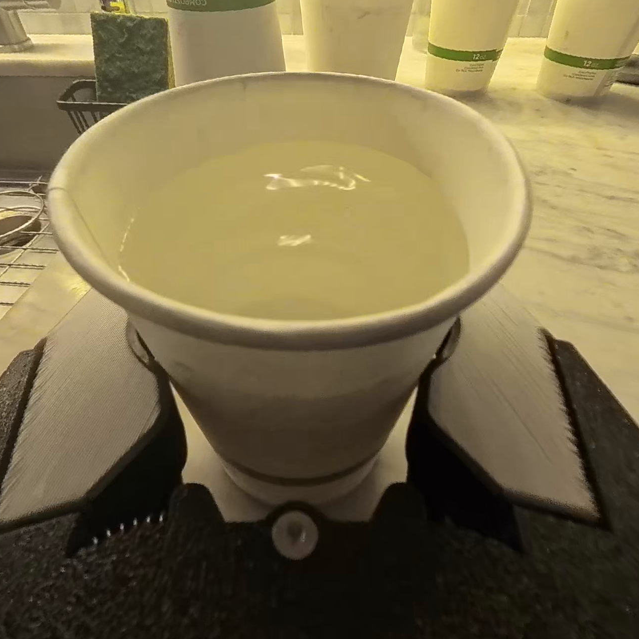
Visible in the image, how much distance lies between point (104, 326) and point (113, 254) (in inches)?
0.70

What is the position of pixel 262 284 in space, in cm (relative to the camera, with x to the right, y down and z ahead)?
(-2.0, -1.3, 13.7)

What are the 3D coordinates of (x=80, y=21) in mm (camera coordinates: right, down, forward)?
(-347, -431, 517)

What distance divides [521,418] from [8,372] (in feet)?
0.318

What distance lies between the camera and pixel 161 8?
19.79 inches

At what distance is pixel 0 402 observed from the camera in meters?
0.073

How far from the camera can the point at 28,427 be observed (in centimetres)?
6.9

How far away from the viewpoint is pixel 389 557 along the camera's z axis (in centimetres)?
5.4

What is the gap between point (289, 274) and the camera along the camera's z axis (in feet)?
0.452

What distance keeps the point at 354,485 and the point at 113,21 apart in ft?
1.781

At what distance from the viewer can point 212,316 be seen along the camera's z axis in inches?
2.06

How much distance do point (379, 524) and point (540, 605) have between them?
0.062ft

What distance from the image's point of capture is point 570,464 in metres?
0.069

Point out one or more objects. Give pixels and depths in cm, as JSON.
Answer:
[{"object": "filled cup", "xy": [289, 262], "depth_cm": 13.7}]

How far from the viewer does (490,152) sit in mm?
83
